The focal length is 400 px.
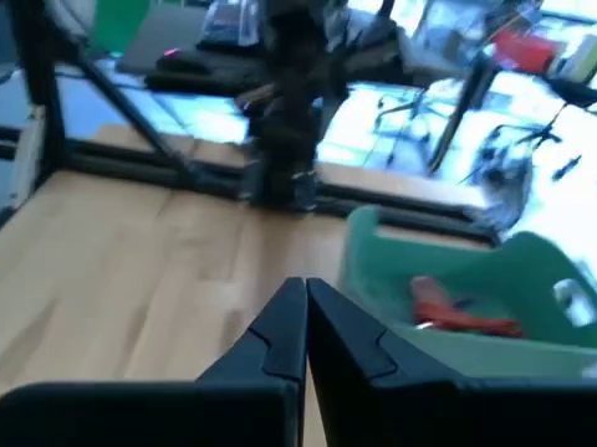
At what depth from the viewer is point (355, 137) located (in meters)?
2.91

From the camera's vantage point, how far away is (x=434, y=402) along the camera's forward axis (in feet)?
0.14

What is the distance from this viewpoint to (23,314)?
41.9 cm

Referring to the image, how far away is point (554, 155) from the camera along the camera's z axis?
10.386ft

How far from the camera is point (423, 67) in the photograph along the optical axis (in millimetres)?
951

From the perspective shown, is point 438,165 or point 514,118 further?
point 514,118

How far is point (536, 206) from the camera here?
2.67 metres

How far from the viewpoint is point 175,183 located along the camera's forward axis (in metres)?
0.64

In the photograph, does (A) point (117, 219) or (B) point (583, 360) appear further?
(A) point (117, 219)

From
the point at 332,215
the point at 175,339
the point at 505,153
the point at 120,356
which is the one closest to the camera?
the point at 120,356

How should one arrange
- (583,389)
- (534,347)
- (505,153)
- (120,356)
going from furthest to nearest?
(505,153)
(120,356)
(534,347)
(583,389)

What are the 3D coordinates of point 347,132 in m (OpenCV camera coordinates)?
(0.352, -0.664, 2.947)

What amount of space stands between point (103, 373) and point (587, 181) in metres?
3.63

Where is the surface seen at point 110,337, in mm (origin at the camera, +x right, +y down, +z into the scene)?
(-204, 123, 421)

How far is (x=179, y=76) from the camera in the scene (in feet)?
2.84

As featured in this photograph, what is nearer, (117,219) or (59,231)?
(59,231)

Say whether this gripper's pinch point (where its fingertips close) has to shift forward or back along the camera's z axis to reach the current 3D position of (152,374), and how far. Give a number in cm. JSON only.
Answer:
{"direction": "forward", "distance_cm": 29.1}

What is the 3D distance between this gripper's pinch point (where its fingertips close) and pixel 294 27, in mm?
332

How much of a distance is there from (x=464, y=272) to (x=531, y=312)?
0.305ft

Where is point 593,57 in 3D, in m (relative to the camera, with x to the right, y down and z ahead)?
(1.401, -0.791, 1.985)

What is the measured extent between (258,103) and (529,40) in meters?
2.11

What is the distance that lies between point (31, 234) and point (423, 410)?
0.59 meters

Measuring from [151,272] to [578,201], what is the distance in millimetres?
3151

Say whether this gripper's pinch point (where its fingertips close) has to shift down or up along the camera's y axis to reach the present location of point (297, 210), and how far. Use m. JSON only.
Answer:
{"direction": "up", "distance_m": 0.040}

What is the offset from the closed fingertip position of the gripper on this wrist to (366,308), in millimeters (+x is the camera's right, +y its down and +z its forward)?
(59, 61, 268)

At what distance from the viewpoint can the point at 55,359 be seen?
1.276ft

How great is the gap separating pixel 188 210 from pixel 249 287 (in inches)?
6.86
